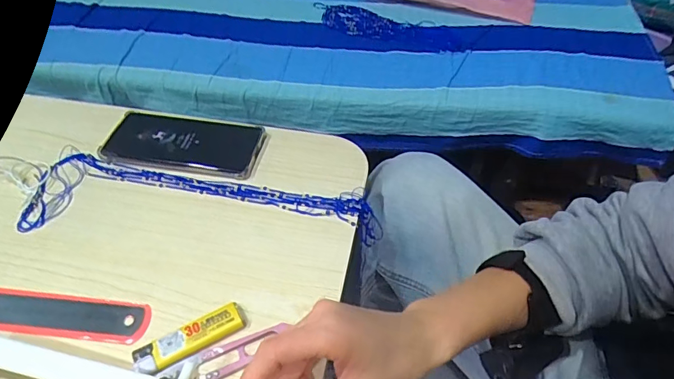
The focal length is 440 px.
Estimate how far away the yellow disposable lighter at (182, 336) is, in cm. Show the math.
Opposite edges: (133, 368), (241, 312)
Actual size parallel to the image plane: about 9.3 cm
Size in pixels = sqrt((241 - 133)^2 + (368 - 312)^2) = 122 px
Depth = focal length * actual size / size in pixels = 440 * 9.3 / 122 = 33.5 cm
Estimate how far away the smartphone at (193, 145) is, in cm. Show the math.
Opposite edges: (109, 135), (259, 153)
Actual size parallel to the image plane: about 16.7 cm
Size in pixels = sqrt((259 - 109)^2 + (153 - 135)^2) = 151 px
Depth = focal length * actual size / size in pixels = 440 * 16.7 / 151 = 48.7 cm
